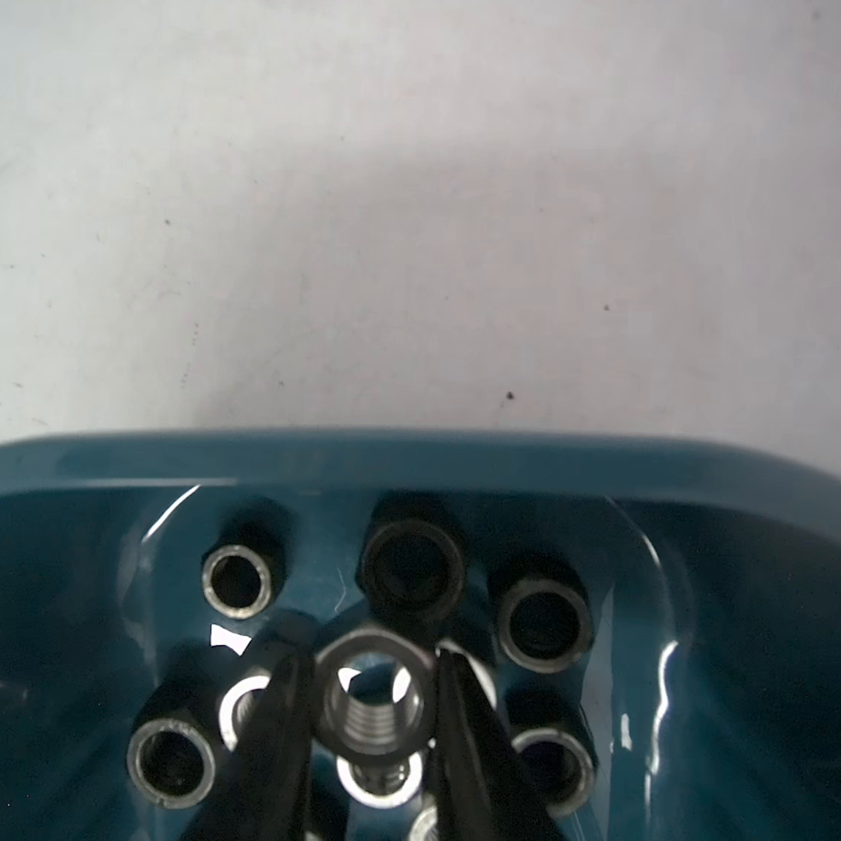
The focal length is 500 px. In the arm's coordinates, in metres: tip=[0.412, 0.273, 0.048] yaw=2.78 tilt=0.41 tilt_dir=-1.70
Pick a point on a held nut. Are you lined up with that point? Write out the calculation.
Held nut: at (373, 697)
Spot straight below the gripper: (384, 681)
Gap right in the picture ≈ -0.002 m
Gap up in the picture ≈ -0.005 m
Picture right, in the arm's axes = (cos(yaw), sin(yaw)) = (cos(2.78), sin(2.78)) = (-0.935, 0.354)
Picture up, in the arm's axes = (-sin(yaw), cos(yaw)) = (-0.354, -0.935)
Move = gap right * picture right + gap up * picture up = -0.002 * (-0.935, 0.354) + (-0.005) * (-0.354, -0.935) = (0.004, 0.004) m
Target = tip + move = (0.412, 0.273) + (0.004, 0.004) = (0.416, 0.277) m
Distance to move = sqrt(0.004^2 + 0.004^2) = 0.006 m
Lined up (within 0.02 m)? 0.006 < 0.02, so yes
